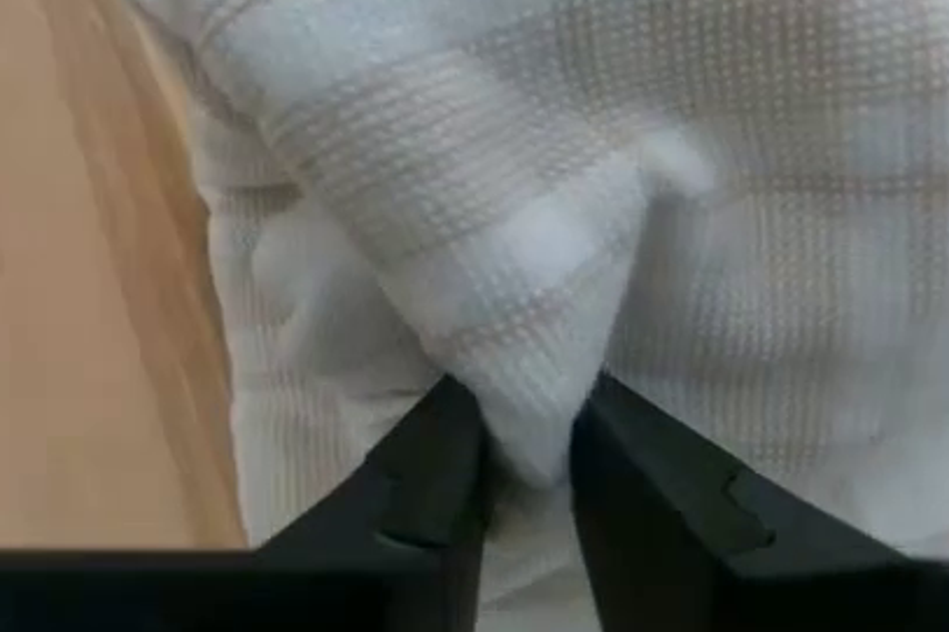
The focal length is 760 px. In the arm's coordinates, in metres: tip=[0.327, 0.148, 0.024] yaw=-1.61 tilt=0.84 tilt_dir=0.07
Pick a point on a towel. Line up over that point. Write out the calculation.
Towel: pixel (514, 357)
Spot straight below the gripper: (531, 393)
Gap right in the image ≈ -0.002 m
Gap up in the image ≈ -0.001 m
Image right, in the arm's axes = (cos(yaw), sin(yaw)) = (cos(-1.61), sin(-1.61)) = (-0.039, -0.999)
Image up, in the arm's axes = (-sin(yaw), cos(yaw)) = (0.999, -0.039)
Move = gap right * image right + gap up * image up = -0.002 * (-0.039, -0.999) + (-0.001) * (0.999, -0.039) = (-0.001, 0.002) m
Target = tip + move = (0.327, 0.148) + (-0.001, 0.002) = (0.326, 0.150) m
Length of the move = sqrt((-0.001)^2 + 0.002^2) = 0.002 m
Already lined up (within 0.02 m)? 0.002 < 0.02, so yes
